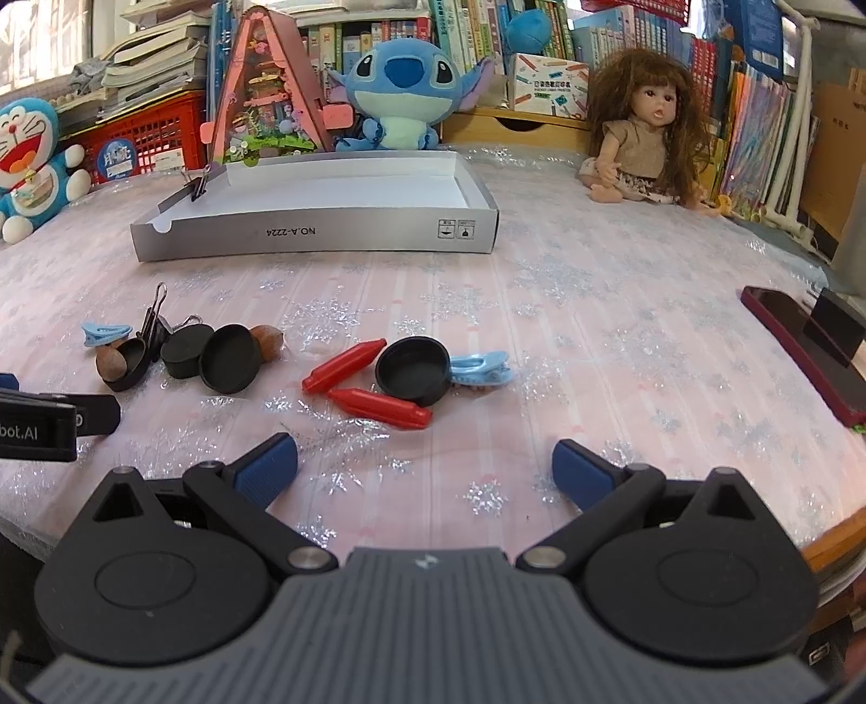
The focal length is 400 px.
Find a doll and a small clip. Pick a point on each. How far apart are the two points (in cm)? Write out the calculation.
Doll: pixel (648, 130), depth ≈ 44.0 cm
Small clip: pixel (473, 370), depth ≈ 17.9 cm
Difference in the image plane ≈ 41.8 cm
Depth difference = 44.0 − 17.9 = 26.1 cm
Distance = √(difference in the image plane² + depth difference²) = √(41.8² + 26.1²) = 49.3 cm
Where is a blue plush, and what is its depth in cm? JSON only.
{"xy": [404, 84], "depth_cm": 41.1}
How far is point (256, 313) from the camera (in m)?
0.226
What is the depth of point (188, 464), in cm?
14.0
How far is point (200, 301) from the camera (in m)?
0.234
